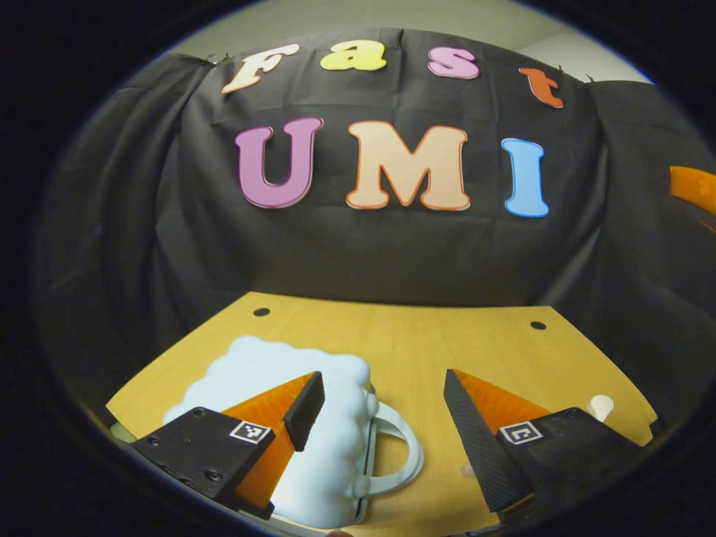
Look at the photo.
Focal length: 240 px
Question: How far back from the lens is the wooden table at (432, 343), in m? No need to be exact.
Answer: 0.52

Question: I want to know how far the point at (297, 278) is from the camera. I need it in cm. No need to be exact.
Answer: 76

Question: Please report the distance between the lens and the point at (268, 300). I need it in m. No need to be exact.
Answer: 0.76

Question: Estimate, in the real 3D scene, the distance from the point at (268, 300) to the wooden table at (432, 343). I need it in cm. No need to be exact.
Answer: 54

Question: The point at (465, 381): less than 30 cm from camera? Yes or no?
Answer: yes

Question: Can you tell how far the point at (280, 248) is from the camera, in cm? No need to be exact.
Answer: 72

